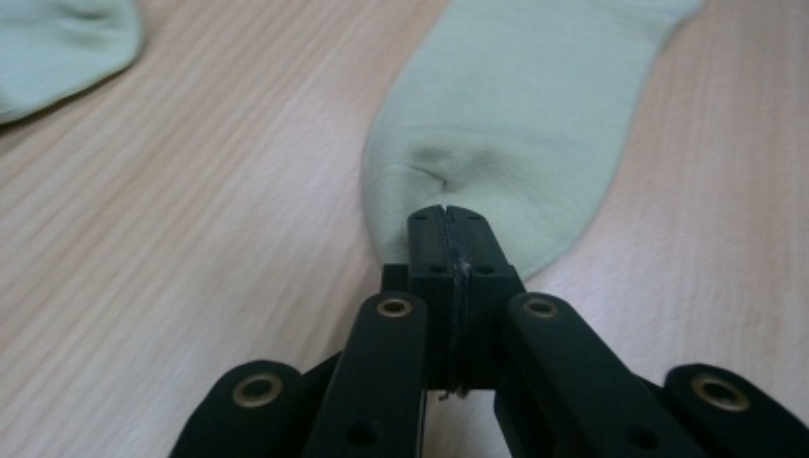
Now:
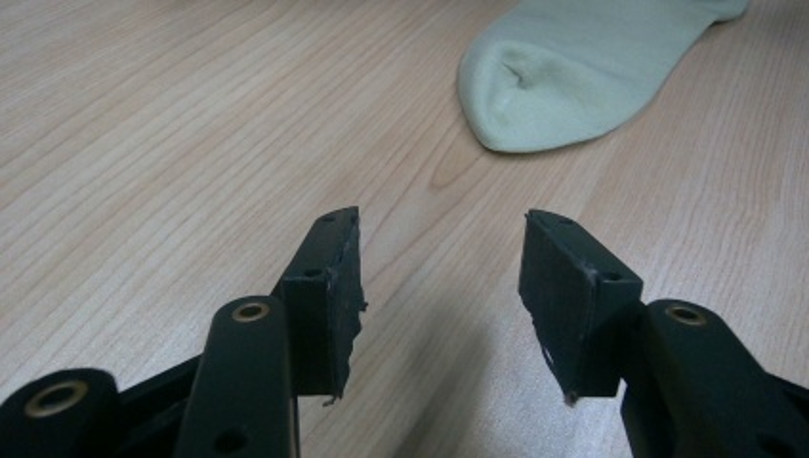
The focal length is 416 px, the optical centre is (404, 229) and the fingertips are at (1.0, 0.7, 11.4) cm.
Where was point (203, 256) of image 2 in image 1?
out of view
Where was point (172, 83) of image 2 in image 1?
out of view
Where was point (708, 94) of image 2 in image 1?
[682, 128]
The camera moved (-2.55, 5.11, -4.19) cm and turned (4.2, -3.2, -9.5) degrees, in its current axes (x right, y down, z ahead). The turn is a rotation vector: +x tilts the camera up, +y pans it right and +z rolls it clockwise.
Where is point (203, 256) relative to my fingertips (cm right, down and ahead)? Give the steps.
In image 1: out of view, so can't triangulate
Depth by eye ≈ 12.7 cm
Right of the camera = (x − centre x) × depth / focal length = (203 − 404) × 12.7 / 416 = -6.1 cm
Down from the camera = (y − centre y) × depth / focal length = (256 − 229) × 12.7 / 416 = 0.8 cm
From the fingertips = (right, down, depth) − fingertips = (-6.1, 0.8, 12.7) − (1.0, 0.7, 11.4) = (-7.1, 0.1, 1.3) cm
Would the fingertips close on that exact spot? no
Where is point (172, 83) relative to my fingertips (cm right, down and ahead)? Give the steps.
In image 1: out of view, so can't triangulate
Depth by eye ≈ 16.5 cm
Right of the camera = (x − centre x) × depth / focal length = (172 − 404) × 16.5 / 416 = -9.2 cm
Down from the camera = (y − centre y) × depth / focal length = (83 − 229) × 16.5 / 416 = -5.8 cm
From the fingertips = (right, down, depth) − fingertips = (-9.2, -5.8, 16.5) − (1.0, 0.7, 11.4) = (-10.2, -6.5, 5.1) cm
Would the fingertips close on that exact spot? no
